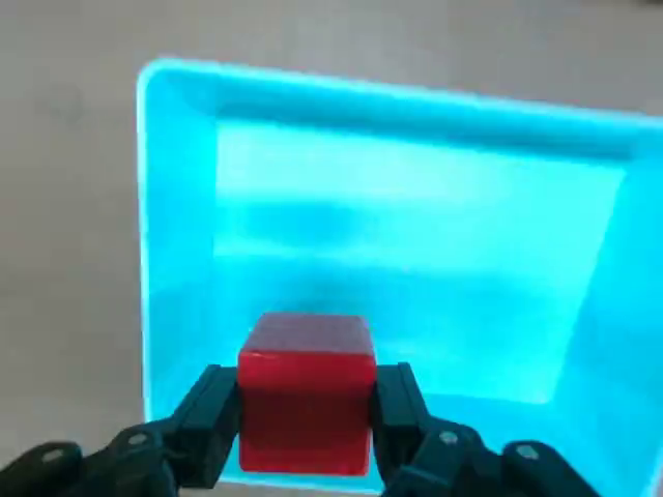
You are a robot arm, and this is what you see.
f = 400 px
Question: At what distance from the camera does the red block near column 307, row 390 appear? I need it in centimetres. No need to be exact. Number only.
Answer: 12

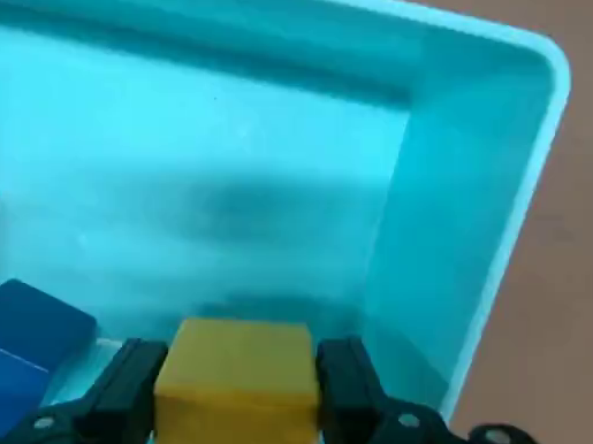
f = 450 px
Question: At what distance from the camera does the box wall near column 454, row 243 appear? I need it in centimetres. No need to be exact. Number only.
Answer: 16

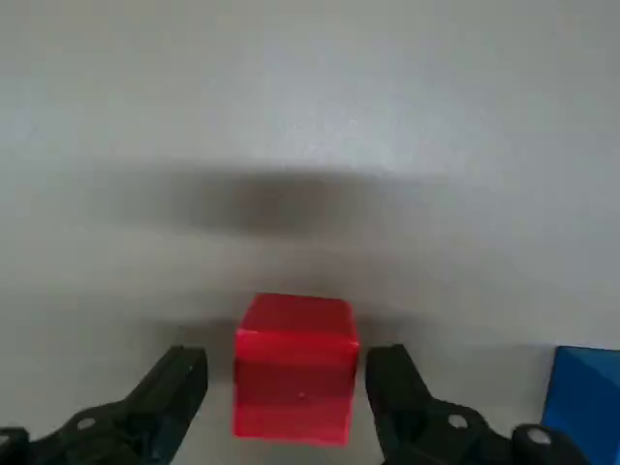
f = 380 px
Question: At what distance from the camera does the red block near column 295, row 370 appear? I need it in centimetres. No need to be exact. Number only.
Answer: 14

